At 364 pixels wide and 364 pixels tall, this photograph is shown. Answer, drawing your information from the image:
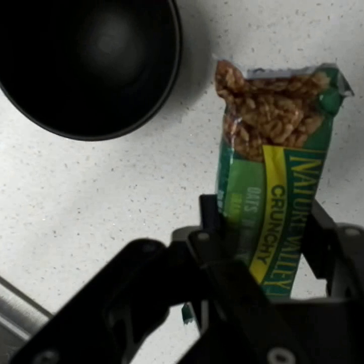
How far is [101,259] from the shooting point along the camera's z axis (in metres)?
0.34

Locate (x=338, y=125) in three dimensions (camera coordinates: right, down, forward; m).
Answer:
(0.124, -0.045, 0.291)

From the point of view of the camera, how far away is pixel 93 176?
313 mm

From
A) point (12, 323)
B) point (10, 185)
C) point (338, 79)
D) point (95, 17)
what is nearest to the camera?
point (338, 79)

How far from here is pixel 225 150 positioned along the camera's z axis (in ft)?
0.46

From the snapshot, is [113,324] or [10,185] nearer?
[113,324]

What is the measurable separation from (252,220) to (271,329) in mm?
69

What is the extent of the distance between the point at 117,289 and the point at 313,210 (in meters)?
0.09

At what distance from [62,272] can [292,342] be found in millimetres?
304

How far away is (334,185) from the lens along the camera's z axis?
30.6 cm

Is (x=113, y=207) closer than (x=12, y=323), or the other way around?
(x=113, y=207)

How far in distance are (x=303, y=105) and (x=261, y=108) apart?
0.01 metres

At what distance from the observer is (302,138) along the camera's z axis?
133 millimetres

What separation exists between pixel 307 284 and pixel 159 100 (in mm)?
217

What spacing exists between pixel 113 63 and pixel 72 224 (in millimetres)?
143

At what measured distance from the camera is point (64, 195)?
320mm

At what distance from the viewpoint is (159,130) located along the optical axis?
0.30 metres

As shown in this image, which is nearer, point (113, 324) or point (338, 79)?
point (113, 324)

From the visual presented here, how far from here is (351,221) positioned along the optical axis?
315 mm

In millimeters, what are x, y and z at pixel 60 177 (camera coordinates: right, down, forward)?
(-103, -4, 315)

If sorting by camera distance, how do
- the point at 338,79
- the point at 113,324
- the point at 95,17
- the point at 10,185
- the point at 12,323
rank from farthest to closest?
the point at 12,323, the point at 10,185, the point at 95,17, the point at 338,79, the point at 113,324

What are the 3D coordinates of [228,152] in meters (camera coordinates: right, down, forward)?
(0.017, -0.011, 0.139)

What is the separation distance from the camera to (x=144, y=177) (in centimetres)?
31.1
